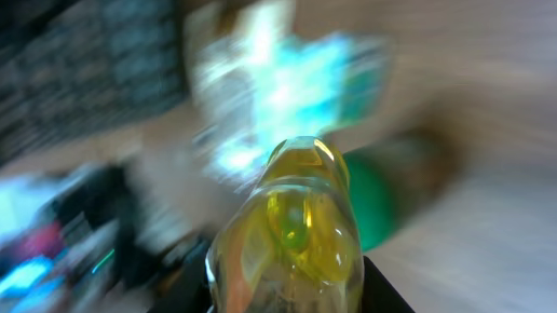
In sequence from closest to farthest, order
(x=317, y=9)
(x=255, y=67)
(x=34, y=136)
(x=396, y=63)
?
(x=396, y=63)
(x=317, y=9)
(x=255, y=67)
(x=34, y=136)

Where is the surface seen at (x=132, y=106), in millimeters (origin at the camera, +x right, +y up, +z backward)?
(-203, 70, -493)

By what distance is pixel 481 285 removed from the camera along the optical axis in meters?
0.256

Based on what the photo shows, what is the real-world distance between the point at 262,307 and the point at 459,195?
0.226m

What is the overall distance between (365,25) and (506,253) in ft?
0.652

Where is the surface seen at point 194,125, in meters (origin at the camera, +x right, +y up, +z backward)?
(-0.139, 0.052, -0.589)

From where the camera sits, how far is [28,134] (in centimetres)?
41.8

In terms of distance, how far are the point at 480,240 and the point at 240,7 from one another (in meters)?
0.337

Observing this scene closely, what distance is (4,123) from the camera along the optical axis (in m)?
0.397

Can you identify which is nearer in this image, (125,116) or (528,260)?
(528,260)

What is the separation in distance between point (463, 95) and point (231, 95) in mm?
258

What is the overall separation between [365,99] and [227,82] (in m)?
0.183

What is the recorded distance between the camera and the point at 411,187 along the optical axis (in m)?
0.228

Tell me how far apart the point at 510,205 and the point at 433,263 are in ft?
0.281

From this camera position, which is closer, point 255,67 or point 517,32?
point 517,32

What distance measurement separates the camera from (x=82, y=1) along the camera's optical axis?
413 mm

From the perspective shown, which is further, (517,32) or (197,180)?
(197,180)

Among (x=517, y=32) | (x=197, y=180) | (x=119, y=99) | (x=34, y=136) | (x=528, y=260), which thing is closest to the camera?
(x=517, y=32)

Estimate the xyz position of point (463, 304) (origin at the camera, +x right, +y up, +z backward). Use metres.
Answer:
(0.146, -0.117, -0.272)

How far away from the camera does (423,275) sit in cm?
29.6

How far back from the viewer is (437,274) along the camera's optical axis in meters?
0.285

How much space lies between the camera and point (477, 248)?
0.252 metres

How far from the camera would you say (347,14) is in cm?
29.0
